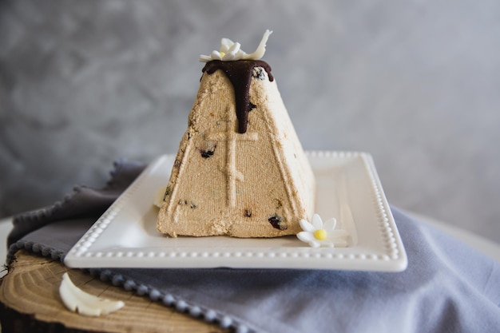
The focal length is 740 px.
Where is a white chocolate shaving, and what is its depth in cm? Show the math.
Location: (236, 50)
Edge pixels: (200, 57), (265, 45)
Apparent size = √((265 - 200)² + (57 - 45)²) = 66 px
Actual size ≈ 4.4 cm
Distance = focal length × actual size / apparent size = 740 × 4.4 / 66 = 49.3 cm
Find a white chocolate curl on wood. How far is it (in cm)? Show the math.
Location: (85, 300)
Edge pixels: (59, 290), (118, 309)
Apparent size = √((118 - 59)² + (309 - 290)²) = 62 px
Actual size ≈ 3.6 cm
Distance = focal length × actual size / apparent size = 740 × 3.6 / 62 = 43.0 cm
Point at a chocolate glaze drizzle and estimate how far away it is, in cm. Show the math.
Location: (240, 84)
Edge pixels: (234, 61), (246, 131)
Apparent size = √((246 - 234)² + (131 - 61)²) = 71 px
Actual size ≈ 4.6 cm
Distance = focal length × actual size / apparent size = 740 × 4.6 / 71 = 47.9 cm
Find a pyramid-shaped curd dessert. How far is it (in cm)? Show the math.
Location: (238, 156)
Edge pixels: (233, 235), (238, 44)
Apparent size = √((238 - 233)² + (235 - 44)²) = 191 px
Actual size ≈ 12.7 cm
Distance = focal length × actual size / apparent size = 740 × 12.7 / 191 = 49.2 cm
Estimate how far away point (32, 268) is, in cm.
47.5
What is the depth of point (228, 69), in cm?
48.3
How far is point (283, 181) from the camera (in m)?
0.487
